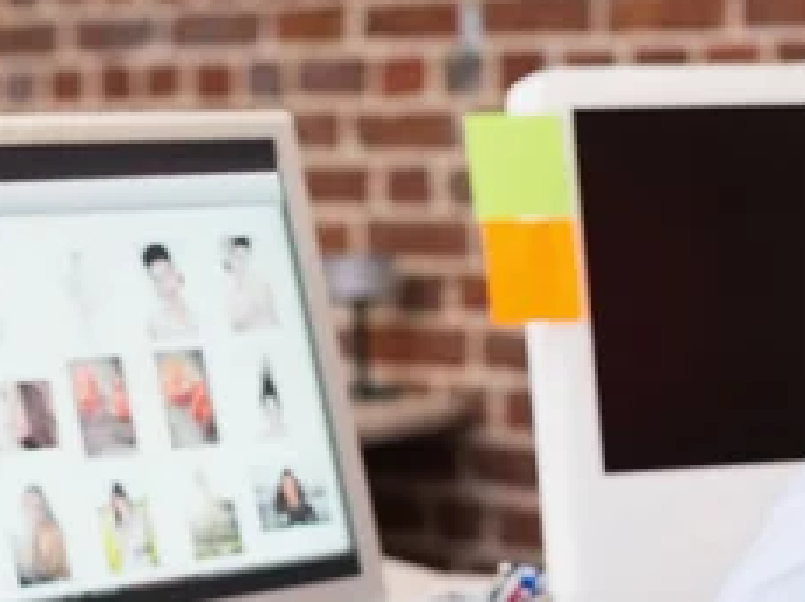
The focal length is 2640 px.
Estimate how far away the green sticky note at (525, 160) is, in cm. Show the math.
Edge pixels: (467, 166), (571, 166)
Physical span ≈ 8.2 cm
Apparent span = 571 − 467 = 104 px
Depth = focal length × physical span / apparent span = 2640 × 8.2 / 104 = 208.2 cm
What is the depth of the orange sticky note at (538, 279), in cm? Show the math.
Edge pixels: (521, 219), (521, 326)
Physical span ≈ 8.4 cm
Apparent span = 326 − 219 = 107 px
Depth = focal length × physical span / apparent span = 2640 × 8.4 / 107 = 207.3 cm
